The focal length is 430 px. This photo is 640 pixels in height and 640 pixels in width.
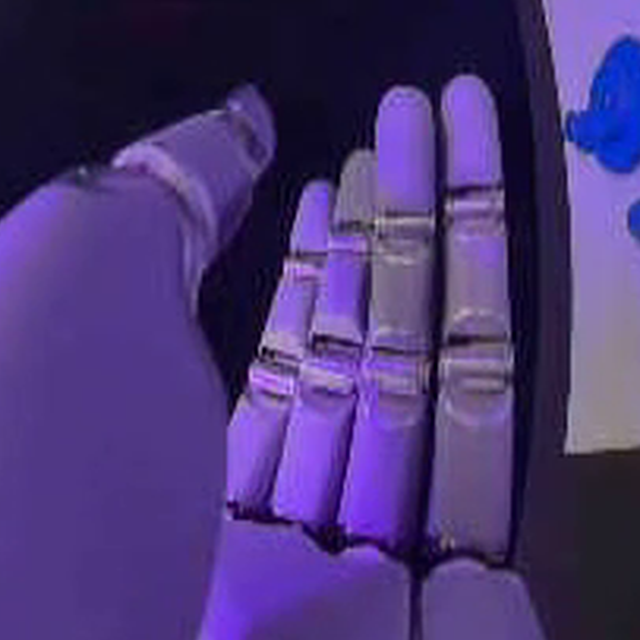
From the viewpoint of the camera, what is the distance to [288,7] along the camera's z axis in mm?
780

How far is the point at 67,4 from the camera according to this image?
2.541ft

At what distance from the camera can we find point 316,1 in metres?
0.785

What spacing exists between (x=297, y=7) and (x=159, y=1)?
1.015ft

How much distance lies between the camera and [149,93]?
72.6 centimetres

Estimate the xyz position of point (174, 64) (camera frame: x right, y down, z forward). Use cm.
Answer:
(-26.9, -40.6, 74.3)

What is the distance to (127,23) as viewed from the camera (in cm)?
76.4

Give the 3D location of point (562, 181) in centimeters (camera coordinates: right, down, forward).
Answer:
(18.8, -7.6, 30.0)

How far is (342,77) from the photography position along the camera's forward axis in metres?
0.745

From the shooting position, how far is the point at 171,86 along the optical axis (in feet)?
2.401

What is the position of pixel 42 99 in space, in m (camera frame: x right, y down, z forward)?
(-0.569, -0.378, 0.713)

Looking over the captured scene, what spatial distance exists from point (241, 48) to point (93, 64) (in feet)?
1.061

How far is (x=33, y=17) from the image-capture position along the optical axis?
765 mm

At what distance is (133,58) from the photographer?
2.438ft
